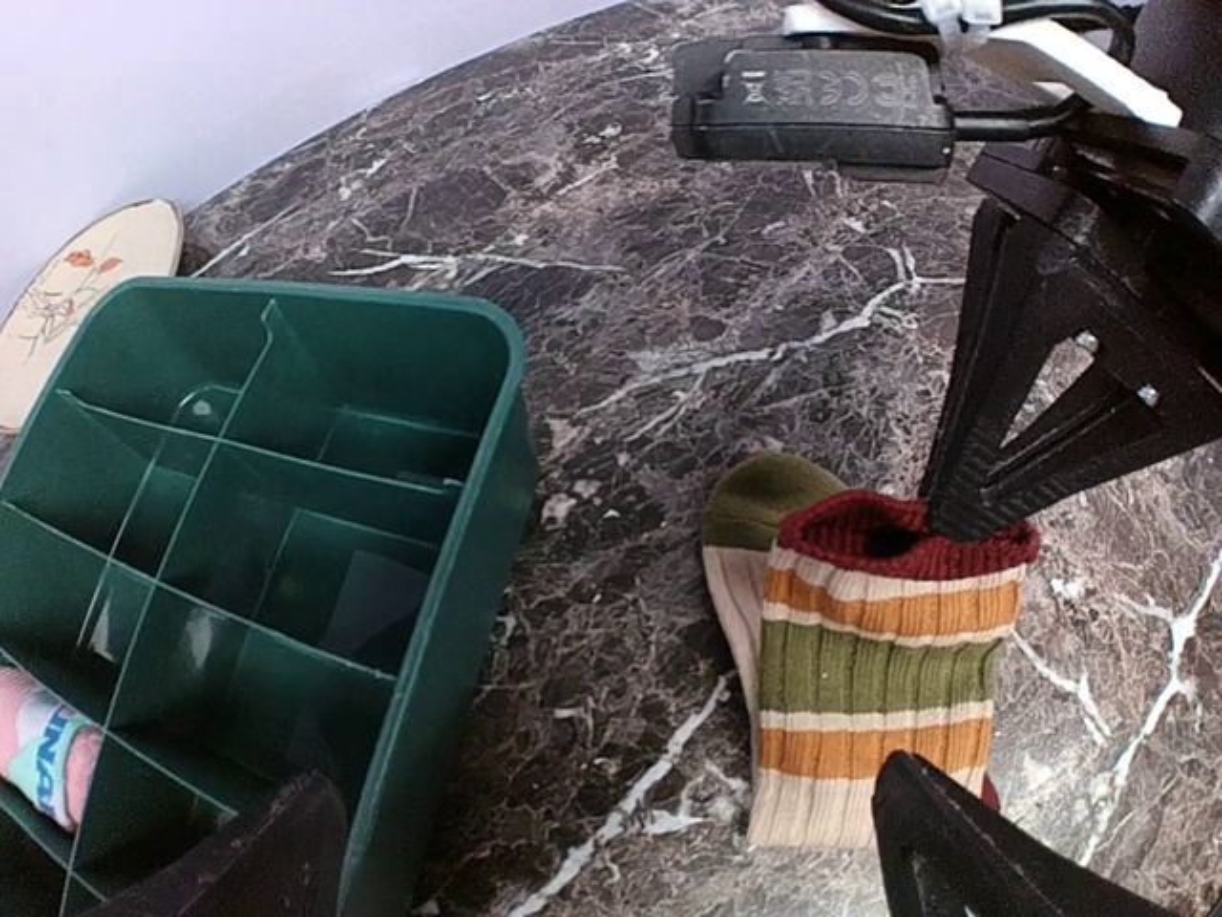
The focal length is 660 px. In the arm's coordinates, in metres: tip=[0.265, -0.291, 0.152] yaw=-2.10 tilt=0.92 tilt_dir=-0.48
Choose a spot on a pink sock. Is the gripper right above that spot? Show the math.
Pink sock: pixel (52, 725)
Going straight down, the gripper lands at: (639, 798)
Error right in the image ≈ -0.224 m
Error up in the image ≈ 0.002 m
Image right, in the arm's axes = (cos(yaw), sin(yaw)) = (cos(-2.10), sin(-2.10)) = (-0.505, -0.863)
Image up, in the arm's axes = (-sin(yaw), cos(yaw)) = (0.863, -0.505)
Move = error right * image right + error up * image up = -0.224 * (-0.505, -0.863) + 0.002 * (0.863, -0.505) = (0.115, 0.192) m
New position = tip + move = (0.265, -0.291) + (0.115, 0.192) = (0.380, -0.099) m
Distance to move = sqrt(0.115^2 + 0.192^2) = 0.224 m
Lined up (within 0.02 m)? 0.224 >= 0.02, so no
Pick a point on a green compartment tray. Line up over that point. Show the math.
Green compartment tray: pixel (256, 593)
Going straight down, the gripper lands at: (639, 798)
Error right in the image ≈ -0.163 m
Error up in the image ≈ 0.078 m
Image right, in the arm's axes = (cos(yaw), sin(yaw)) = (cos(-2.10), sin(-2.10)) = (-0.505, -0.863)
Image up, in the arm's axes = (-sin(yaw), cos(yaw)) = (0.863, -0.505)
Move = error right * image right + error up * image up = -0.163 * (-0.505, -0.863) + 0.078 * (0.863, -0.505) = (0.150, 0.101) m
New position = tip + move = (0.265, -0.291) + (0.150, 0.101) = (0.415, -0.190) m
Distance to move = sqrt(0.150^2 + 0.101^2) = 0.181 m
Already lined up (within 0.02 m)? 0.181 >= 0.02, so no
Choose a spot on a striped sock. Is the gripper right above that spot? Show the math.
Striped sock: pixel (888, 616)
Going straight down, the gripper lands at: (639, 798)
Error right in the image ≈ 0.075 m
Error up in the image ≈ 0.045 m
Image right, in the arm's axes = (cos(yaw), sin(yaw)) = (cos(-2.10), sin(-2.10)) = (-0.505, -0.863)
Image up, in the arm's axes = (-sin(yaw), cos(yaw)) = (0.863, -0.505)
Move = error right * image right + error up * image up = 0.075 * (-0.505, -0.863) + 0.045 * (0.863, -0.505) = (0.001, -0.087) m
New position = tip + move = (0.265, -0.291) + (0.001, -0.087) = (0.266, -0.378) m
Distance to move = sqrt(0.001^2 + (-0.087)^2) = 0.087 m
Lined up (within 0.02 m)? 0.087 >= 0.02, so no
